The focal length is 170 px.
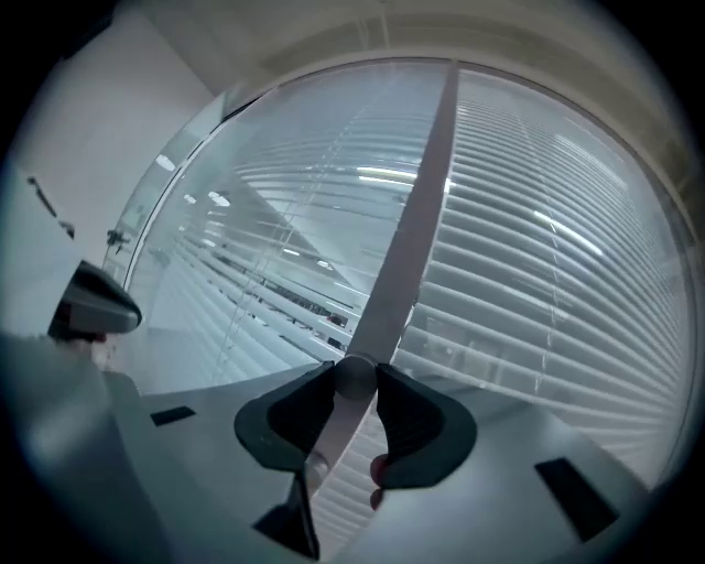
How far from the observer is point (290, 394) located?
6.5 cm

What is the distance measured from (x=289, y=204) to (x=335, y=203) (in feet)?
0.245

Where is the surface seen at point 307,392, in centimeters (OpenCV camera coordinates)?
(-2.4, 6.0, 7.7)

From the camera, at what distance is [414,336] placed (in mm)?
115

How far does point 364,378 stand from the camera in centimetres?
10.4

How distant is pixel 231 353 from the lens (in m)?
0.161

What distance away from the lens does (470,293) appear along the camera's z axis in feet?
0.371

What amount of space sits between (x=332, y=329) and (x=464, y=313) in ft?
0.361

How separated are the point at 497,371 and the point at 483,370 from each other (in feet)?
0.040

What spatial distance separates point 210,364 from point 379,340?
0.223m

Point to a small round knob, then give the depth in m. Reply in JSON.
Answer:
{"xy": [356, 377], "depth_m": 0.105}

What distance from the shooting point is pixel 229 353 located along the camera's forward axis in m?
0.162

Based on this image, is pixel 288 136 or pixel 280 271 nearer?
pixel 280 271

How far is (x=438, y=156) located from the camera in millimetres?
151

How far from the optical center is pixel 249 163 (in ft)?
1.000

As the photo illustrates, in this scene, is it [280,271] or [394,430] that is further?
[280,271]

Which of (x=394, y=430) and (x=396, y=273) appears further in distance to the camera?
(x=396, y=273)

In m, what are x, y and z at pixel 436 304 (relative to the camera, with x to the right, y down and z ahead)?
(0.063, 0.019, 0.118)
